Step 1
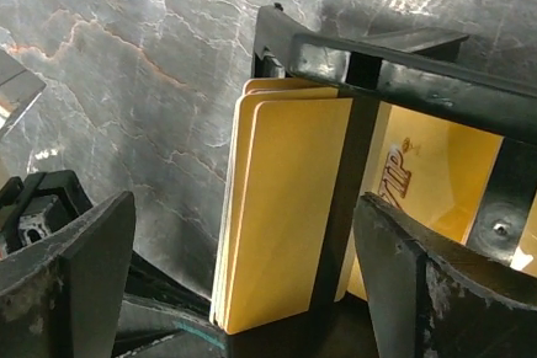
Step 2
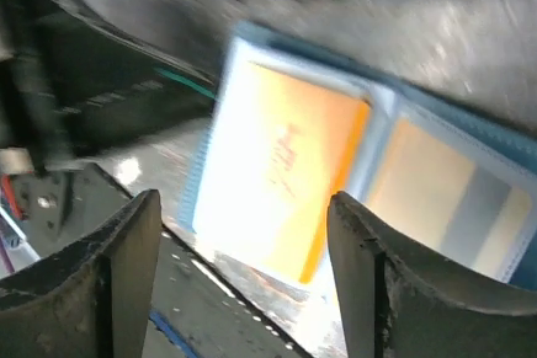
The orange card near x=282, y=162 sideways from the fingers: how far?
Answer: Estimate: 1.7 centimeters right.
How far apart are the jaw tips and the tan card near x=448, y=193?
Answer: Distance is 8.0 centimeters.
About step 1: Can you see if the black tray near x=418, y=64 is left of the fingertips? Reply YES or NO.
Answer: NO
